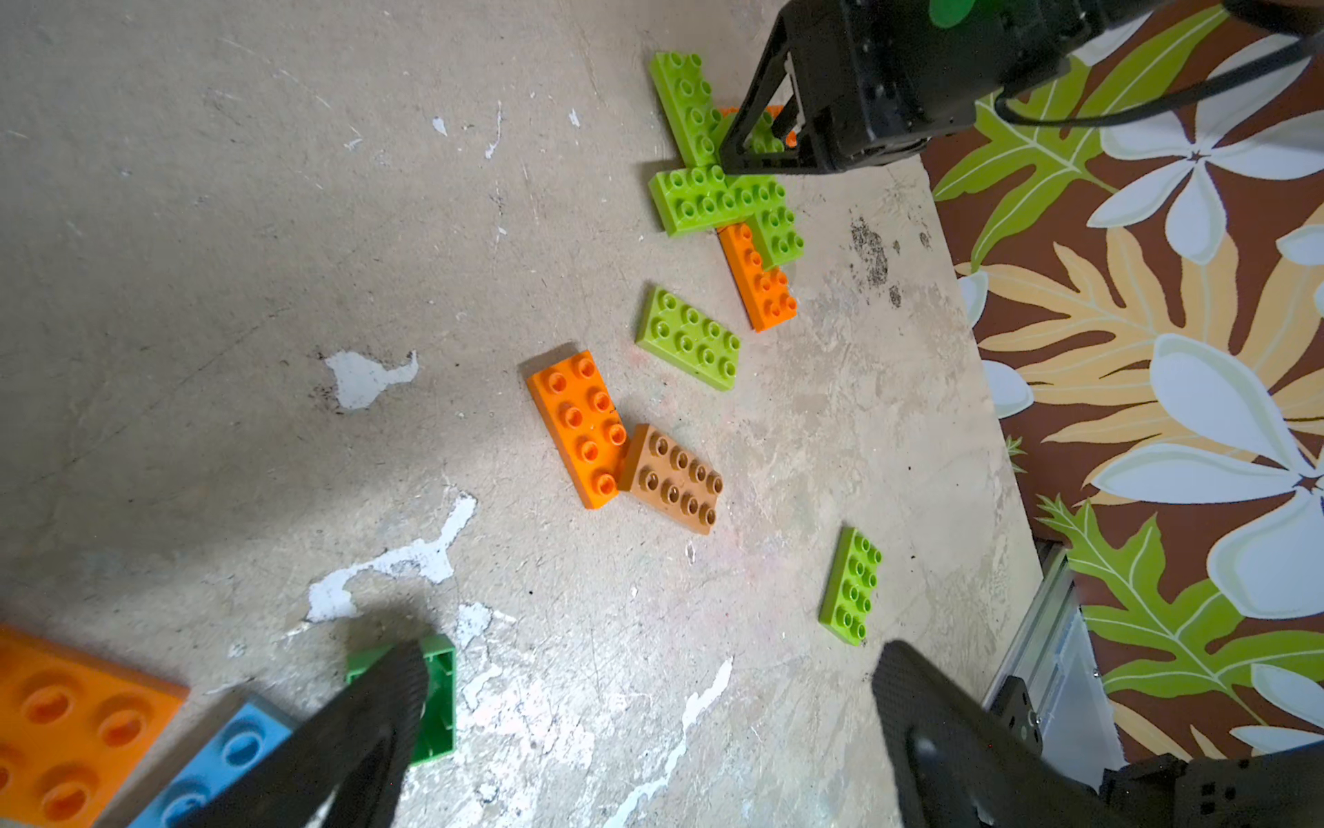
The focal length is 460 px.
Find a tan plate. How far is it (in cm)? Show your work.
Position in the image: (674, 475)
Edge pixels: (655, 509), (690, 452)
Span in the image = √((690 − 655)² + (509 − 452)²) = 67 px
True span ≈ 3.2 cm
Distance from the camera = focal length × true span ÷ span in the image = 460 × 3.2 ÷ 67 = 22.0 cm
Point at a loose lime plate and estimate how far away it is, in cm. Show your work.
Position in the image: (688, 338)
Edge pixels: (644, 313), (737, 365)
Span in the image = √((737 − 644)² + (365 − 313)²) = 107 px
True span ≈ 6.2 cm
Distance from the camera = focal length × true span ÷ span in the image = 460 × 6.2 ÷ 107 = 26.7 cm
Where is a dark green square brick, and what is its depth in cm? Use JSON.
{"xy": [441, 708], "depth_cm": 15.6}
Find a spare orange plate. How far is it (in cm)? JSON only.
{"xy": [582, 430], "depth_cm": 21.1}
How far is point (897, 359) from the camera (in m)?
0.397
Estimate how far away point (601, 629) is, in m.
0.213
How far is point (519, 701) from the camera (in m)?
0.189
